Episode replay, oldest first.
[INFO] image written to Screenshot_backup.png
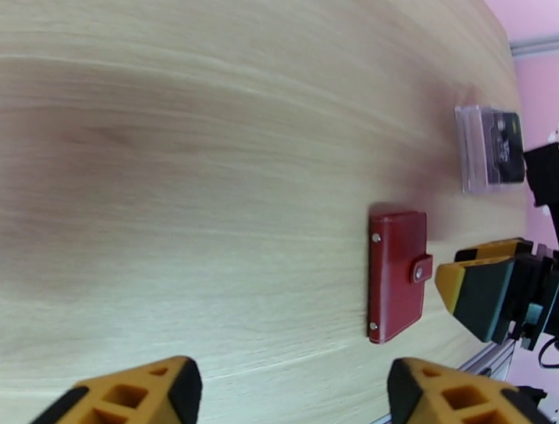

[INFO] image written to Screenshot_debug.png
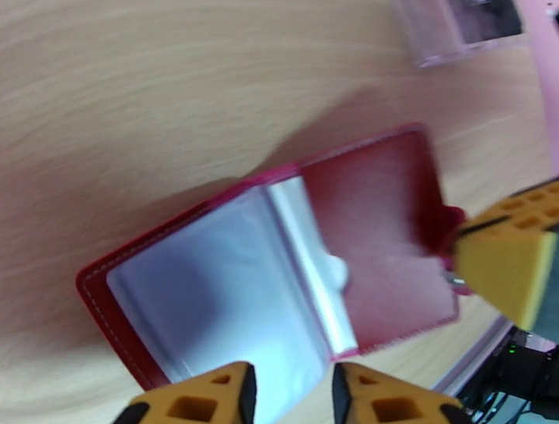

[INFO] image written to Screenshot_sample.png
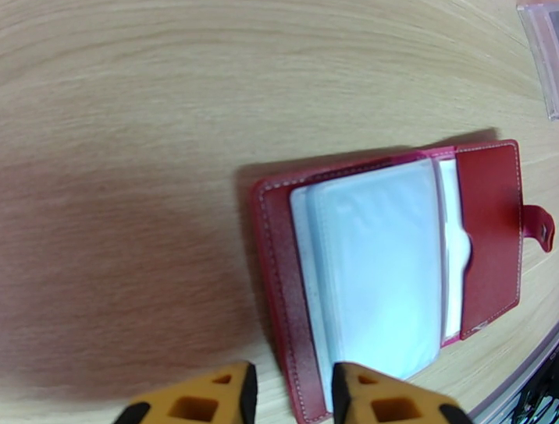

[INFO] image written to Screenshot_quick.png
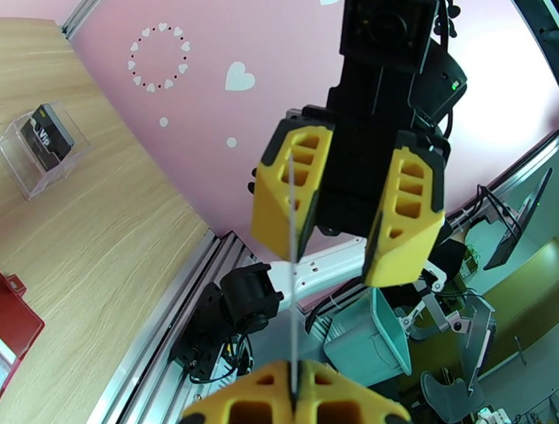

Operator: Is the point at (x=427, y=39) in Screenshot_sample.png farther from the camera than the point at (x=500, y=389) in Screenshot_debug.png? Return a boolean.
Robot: False
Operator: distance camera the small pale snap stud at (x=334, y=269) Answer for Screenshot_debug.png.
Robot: About 0.141 m.
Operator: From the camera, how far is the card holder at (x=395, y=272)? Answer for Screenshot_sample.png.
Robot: About 0.120 m.
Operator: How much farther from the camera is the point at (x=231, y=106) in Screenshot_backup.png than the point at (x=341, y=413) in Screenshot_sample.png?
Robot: 0.111 m.
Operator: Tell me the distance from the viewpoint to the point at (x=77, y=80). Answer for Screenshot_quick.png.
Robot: About 0.562 m.
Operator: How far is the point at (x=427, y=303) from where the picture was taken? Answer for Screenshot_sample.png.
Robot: About 0.130 m.
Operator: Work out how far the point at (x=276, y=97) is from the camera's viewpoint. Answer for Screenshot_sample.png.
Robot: About 0.106 m.
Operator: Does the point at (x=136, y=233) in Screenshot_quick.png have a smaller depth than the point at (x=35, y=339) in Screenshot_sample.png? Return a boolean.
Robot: False
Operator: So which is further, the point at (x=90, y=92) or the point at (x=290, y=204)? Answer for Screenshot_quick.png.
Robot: The point at (x=90, y=92).
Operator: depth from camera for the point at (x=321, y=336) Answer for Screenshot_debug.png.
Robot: About 0.142 m.
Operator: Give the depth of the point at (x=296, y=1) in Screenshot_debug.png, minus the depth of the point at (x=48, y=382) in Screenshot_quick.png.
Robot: -0.093 m.
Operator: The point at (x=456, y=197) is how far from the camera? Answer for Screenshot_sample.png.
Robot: About 0.135 m.
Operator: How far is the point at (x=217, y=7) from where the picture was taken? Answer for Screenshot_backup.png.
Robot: About 0.177 m.
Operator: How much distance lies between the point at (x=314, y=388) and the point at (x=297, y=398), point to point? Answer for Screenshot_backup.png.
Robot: About 0.016 m.
